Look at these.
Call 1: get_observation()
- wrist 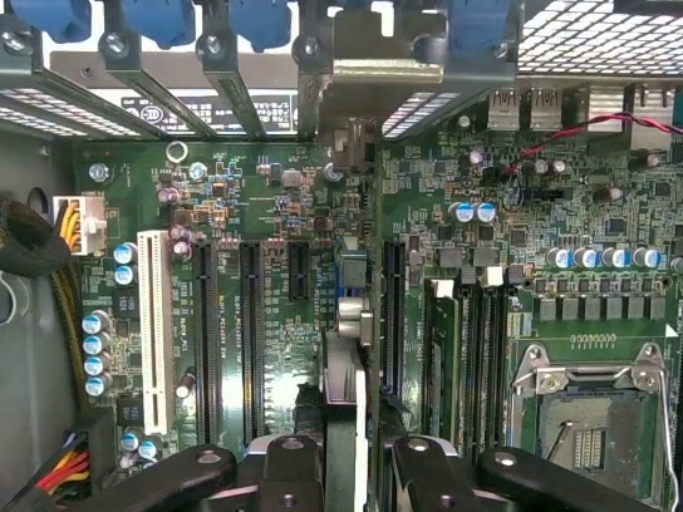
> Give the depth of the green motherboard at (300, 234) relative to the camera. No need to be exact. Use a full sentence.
Seen from the camera, the green motherboard at (300, 234) lies at a depth of 9 inches.
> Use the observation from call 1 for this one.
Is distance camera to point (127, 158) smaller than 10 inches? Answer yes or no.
Yes.
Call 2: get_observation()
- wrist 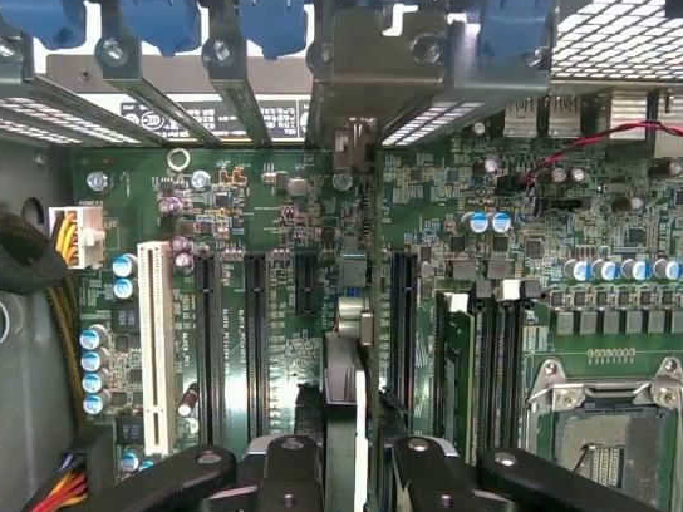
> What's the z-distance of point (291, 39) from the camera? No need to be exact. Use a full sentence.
The camera sees point (291, 39) at a depth of 3 inches.
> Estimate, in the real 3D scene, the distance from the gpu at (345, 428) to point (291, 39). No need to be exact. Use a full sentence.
The Euclidean distance from the gpu at (345, 428) to point (291, 39) measures 4 inches.
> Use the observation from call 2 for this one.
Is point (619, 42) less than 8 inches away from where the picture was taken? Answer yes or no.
Yes.
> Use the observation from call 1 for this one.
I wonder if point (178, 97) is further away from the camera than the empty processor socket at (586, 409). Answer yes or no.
No.
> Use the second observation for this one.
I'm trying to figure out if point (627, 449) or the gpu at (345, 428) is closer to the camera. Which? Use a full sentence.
In the comparison between point (627, 449) and the gpu at (345, 428), the closer to the camera is the gpu at (345, 428).
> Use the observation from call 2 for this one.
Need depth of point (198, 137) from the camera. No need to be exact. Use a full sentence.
Point (198, 137) has a depth from the camera of 7 inches.
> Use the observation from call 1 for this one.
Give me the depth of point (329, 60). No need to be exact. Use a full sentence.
The distance between the lens and point (329, 60) is 4 inches.
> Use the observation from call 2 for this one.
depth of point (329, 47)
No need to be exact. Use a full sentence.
Point (329, 47) sits 4 inches from the camera.
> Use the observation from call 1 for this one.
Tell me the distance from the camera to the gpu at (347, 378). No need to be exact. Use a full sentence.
In camera coordinates, the gpu at (347, 378) has a depth of 6 inches.
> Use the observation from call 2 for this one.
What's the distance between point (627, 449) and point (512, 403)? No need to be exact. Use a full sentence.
The distance of point (627, 449) from point (512, 403) is about 2 inches.
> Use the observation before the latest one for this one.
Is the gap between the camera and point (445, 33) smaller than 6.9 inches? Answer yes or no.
Yes.
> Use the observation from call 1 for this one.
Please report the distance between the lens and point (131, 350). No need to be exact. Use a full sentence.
The distance from the camera to point (131, 350) is 8 inches.
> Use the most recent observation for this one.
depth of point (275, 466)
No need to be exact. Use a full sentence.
The distance between the lens and point (275, 466) is 4 inches.
